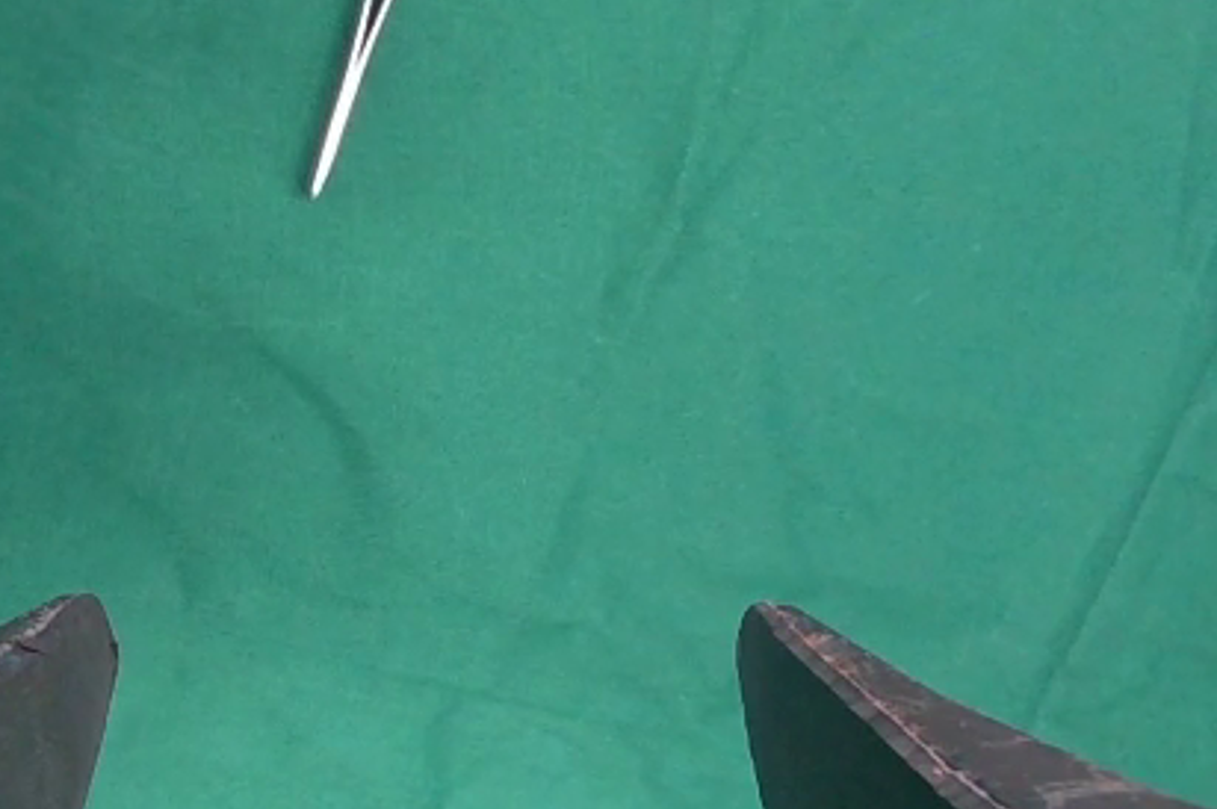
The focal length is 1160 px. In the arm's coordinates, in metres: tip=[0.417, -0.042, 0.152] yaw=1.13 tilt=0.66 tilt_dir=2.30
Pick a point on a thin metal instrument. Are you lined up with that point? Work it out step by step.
Thin metal instrument: at (376, 1)
Spot straight below the gripper: (277, 414)
Gap right in the image ≈ 0.024 m
Gap up in the image ≈ 0.091 m
Image right, in the arm's axes = (cos(yaw), sin(yaw)) = (cos(1.13), sin(1.13)) = (0.427, 0.904)
Image up, in the arm's axes = (-sin(yaw), cos(yaw)) = (-0.904, 0.427)
Move = gap right * image right + gap up * image up = 0.024 * (0.427, 0.904) + 0.091 * (-0.904, 0.427) = (-0.072, 0.061) m
New position = tip + move = (0.417, -0.042) + (-0.072, 0.061) = (0.345, 0.019) m
Distance to move = sqrt((-0.072)^2 + 0.061^2) = 0.094 m
Lined up (within 0.02 m)? 0.094 >= 0.02, so no
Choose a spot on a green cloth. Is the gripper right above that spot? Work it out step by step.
Green cloth: at (875, 208)
Spot straight below the gripper: (277, 414)
Gap right in the image ≈ 0.154 m
Gap up in the image ≈ 0.047 m
Image right, in the arm's axes = (cos(yaw), sin(yaw)) = (cos(1.13), sin(1.13)) = (0.427, 0.904)
Image up, in the arm's axes = (-sin(yaw), cos(yaw)) = (-0.904, 0.427)
Move = gap right * image right + gap up * image up = 0.154 * (0.427, 0.904) + 0.047 * (-0.904, 0.427) = (0.023, 0.159) m
New position = tip + move = (0.417, -0.042) + (0.023, 0.159) = (0.440, 0.117) m
Distance to move = sqrt(0.023^2 + 0.159^2) = 0.161 m
Lined up (within 0.02 m)? 0.161 >= 0.02, so no
